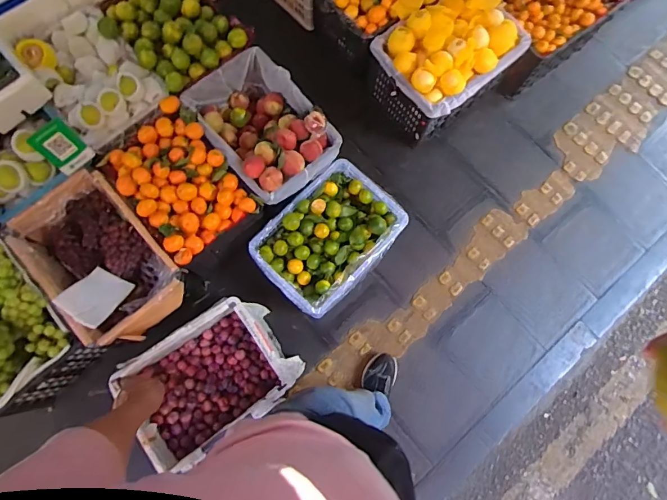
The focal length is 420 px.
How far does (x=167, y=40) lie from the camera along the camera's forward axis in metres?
1.402

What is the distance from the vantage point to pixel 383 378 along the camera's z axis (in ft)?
4.742

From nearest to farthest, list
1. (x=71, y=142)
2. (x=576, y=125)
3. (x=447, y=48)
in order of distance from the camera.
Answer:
(x=71, y=142), (x=447, y=48), (x=576, y=125)

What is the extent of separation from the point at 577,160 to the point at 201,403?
5.612ft

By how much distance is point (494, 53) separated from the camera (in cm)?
143.6

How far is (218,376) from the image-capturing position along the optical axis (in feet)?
4.438

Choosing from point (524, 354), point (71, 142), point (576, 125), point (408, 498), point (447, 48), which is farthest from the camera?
point (576, 125)

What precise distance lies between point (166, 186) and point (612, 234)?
1716 mm

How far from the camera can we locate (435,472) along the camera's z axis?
1512 mm

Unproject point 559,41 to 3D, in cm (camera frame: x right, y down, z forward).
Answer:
(83.4, -77.0, 154.6)

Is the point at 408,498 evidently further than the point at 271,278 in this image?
No

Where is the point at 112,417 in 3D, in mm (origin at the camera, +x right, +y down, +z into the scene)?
(-332, 252, 630)

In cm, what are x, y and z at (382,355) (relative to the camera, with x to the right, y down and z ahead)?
(17.3, 37.2, 147.2)

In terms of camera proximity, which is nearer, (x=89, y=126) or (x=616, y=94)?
(x=89, y=126)

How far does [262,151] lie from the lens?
135.2 centimetres

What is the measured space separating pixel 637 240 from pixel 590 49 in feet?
2.757

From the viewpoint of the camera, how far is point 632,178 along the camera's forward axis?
69.59 inches

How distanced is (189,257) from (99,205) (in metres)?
0.364

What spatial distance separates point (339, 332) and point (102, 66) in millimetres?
1228

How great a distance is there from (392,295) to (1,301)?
3.963ft

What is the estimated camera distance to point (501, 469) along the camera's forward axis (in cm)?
155.9

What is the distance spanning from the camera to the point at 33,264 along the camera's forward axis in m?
1.229

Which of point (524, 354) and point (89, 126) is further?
point (524, 354)
